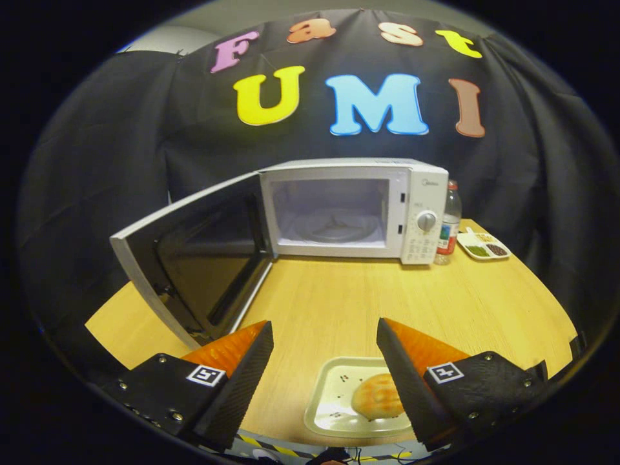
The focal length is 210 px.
Q1. the depth at the white microwave at pixel x=420, y=194? Use a full sentence.
A1. The estimated depth of the white microwave at pixel x=420, y=194 from the camera is 348 mm.

Q2. What's the camera depth reading for the golden bun at pixel x=376, y=395? Use a full sentence.
A2. The photo places the golden bun at pixel x=376, y=395 at a depth of 165 mm.

Q3. Check whether the distance from the camera to the point at x=234, y=367 is below 200 mm. Return a boolean.
A3. True

Q4. nearer the camera? the point at x=471, y=210 or the point at x=323, y=287
Use a full sentence.
A4. Of the point at x=471, y=210 and the point at x=323, y=287, the camera is closer to the point at x=323, y=287.

Q5. Tell me by how much the point at x=462, y=218 is farther from the camera than the point at x=400, y=179. Use a full sentence.
A5. The front-to-back separation from the point at x=400, y=179 back to the point at x=462, y=218 is 298 mm.

Q6. what depth is the point at x=325, y=131 at
Use a full sentence.
A6. The point at x=325, y=131 appears at a camera distance of 690 mm.

